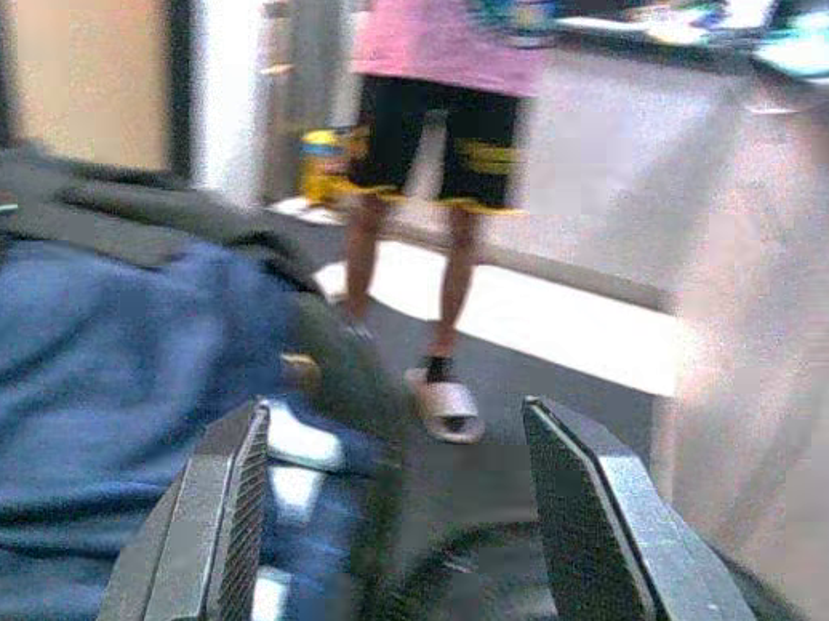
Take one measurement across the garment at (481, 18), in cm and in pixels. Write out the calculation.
Real size ≈ 28.9 cm
Opposite edges: (375, 3), (550, 29)
Apparent size = √((550 − 375)² + (29 − 3)²) = 177 px
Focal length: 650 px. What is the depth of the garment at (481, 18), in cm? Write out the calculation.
Distance from the camera = focal length × real size / apparent size = 650 × 28.9 / 177 = 106.1 cm
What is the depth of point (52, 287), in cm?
24.9
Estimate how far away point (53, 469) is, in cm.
20.6
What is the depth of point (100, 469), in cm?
21.2
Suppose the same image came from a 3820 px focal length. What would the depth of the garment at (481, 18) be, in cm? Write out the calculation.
Distance from the camera = focal length × real size / apparent size = 3820 × 28.9 / 177 = 623.7 cm
